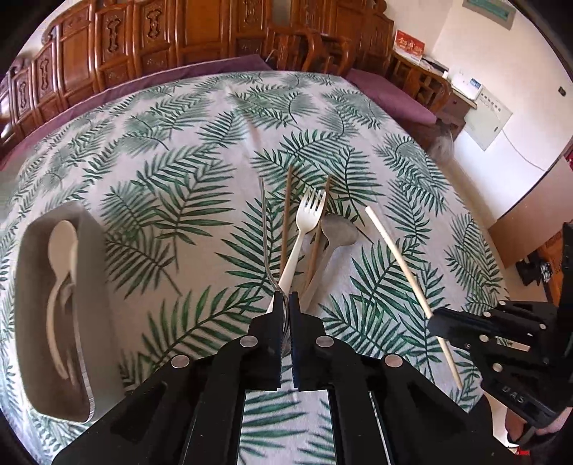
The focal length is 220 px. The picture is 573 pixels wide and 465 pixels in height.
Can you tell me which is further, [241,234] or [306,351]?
[241,234]

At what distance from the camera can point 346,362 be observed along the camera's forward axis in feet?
0.227

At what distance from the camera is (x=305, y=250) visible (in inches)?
8.62

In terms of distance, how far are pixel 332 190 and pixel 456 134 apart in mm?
1724

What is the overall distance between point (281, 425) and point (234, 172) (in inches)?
10.69

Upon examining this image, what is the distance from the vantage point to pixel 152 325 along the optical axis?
6.27 inches

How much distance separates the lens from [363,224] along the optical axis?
9.73 inches

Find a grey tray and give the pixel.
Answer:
[97,286]

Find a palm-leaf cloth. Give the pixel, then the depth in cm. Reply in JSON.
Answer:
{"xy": [179, 161], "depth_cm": 25.3}

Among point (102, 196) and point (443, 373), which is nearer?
point (443, 373)

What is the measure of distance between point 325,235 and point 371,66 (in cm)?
144.4

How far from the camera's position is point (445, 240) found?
0.261 m

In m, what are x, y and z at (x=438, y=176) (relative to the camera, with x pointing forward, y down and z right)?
(0.341, -0.132, 0.297)

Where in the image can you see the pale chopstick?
[397,258]

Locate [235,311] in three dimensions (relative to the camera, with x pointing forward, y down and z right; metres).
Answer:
(0.180, 0.059, -0.044)

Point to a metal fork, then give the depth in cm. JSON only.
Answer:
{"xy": [265, 229], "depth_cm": 22.4}

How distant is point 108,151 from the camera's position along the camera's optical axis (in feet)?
0.818

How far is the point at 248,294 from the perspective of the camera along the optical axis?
0.621 ft

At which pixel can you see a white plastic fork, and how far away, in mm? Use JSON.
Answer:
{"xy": [304, 229], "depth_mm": 227}

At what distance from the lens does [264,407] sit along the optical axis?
0.470 feet

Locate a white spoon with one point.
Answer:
(63, 244)

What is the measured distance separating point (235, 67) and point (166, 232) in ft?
2.962

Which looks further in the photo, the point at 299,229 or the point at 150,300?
the point at 299,229
